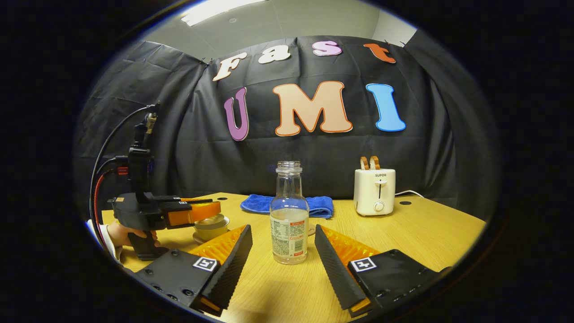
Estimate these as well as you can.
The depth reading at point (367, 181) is 39cm.
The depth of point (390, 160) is 54cm.
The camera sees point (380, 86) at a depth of 52cm.
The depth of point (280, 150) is 72cm.
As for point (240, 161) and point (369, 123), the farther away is point (240, 161).
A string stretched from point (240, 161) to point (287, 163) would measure 65cm.
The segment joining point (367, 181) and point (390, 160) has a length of 29cm.
